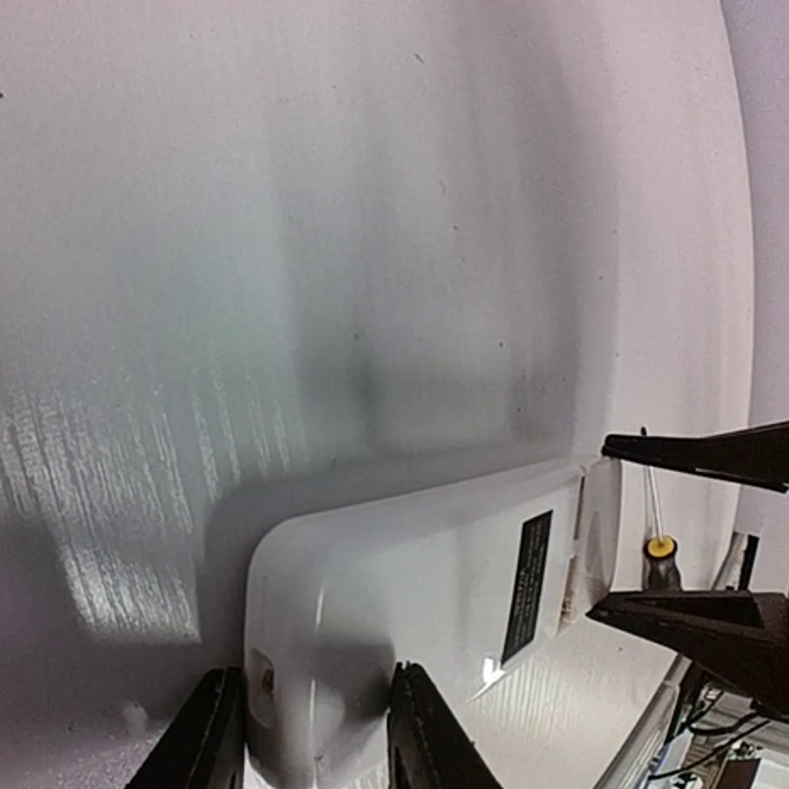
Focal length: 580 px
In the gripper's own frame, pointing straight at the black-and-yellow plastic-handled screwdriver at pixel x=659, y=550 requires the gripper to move down.
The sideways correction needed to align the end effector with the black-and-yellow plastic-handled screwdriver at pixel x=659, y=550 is 17.8cm right.
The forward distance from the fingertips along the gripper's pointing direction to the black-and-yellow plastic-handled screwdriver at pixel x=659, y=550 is 13.5cm.
